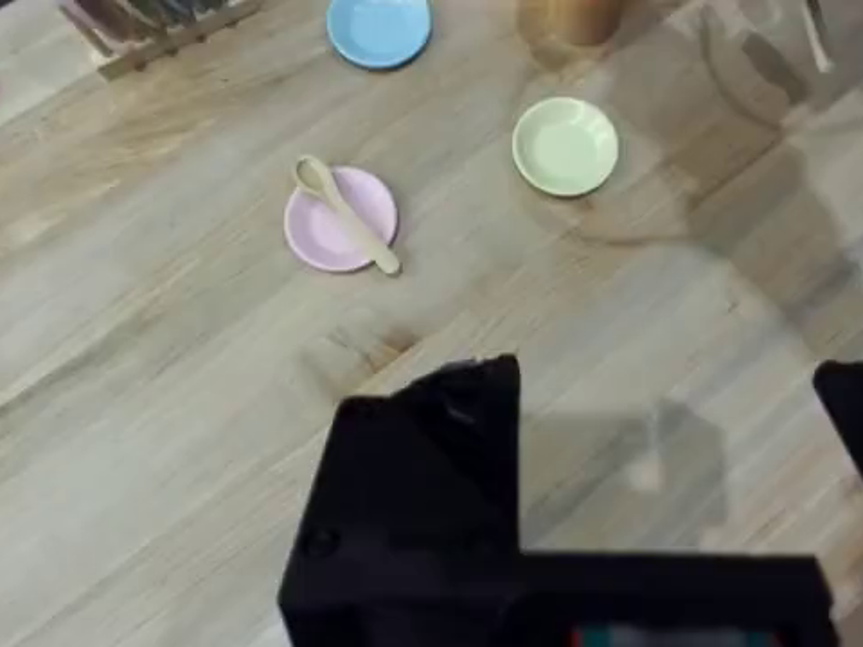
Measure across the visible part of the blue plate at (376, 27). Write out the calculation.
Physical span ≈ 7.5 cm
Opposite edges: (329, 35), (428, 35)
Span in pixels = 428 - 329 = 99 px
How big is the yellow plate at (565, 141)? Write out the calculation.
Physical span ≈ 7.8 cm
Opposite edges: (513, 147), (617, 147)
Span in pixels = 617 - 513 = 104 px
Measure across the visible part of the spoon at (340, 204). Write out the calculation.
Physical span ≈ 11.1 cm
Opposite edges: (297, 160), (399, 266)
Span in pixels = √((399 - 297)² + (266 - 160)²) = 147 px
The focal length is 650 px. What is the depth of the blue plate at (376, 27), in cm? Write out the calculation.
Distance = focal length × physical span / span in pixels = 650 × 7.5 / 99 = 49.2 cm
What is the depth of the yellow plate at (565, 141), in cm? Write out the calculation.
Distance = focal length × physical span / span in pixels = 650 × 7.8 / 104 = 48.8 cm
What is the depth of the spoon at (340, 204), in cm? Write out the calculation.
Distance = focal length × physical span / span in pixels = 650 × 11.1 / 147 = 49.1 cm
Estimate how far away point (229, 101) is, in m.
0.49
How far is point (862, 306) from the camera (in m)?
0.48
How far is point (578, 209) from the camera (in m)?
0.49
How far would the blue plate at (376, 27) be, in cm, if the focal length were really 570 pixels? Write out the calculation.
Distance = focal length × physical span / span in pixels = 570 × 7.5 / 99 = 43.2 cm
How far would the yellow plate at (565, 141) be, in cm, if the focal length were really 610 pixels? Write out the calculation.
Distance = focal length × physical span / span in pixels = 610 × 7.8 / 104 = 45.8 cm
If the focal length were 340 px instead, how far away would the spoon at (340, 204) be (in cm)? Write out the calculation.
Distance = focal length × physical span / span in pixels = 340 × 11.1 / 147 = 25.7 cm
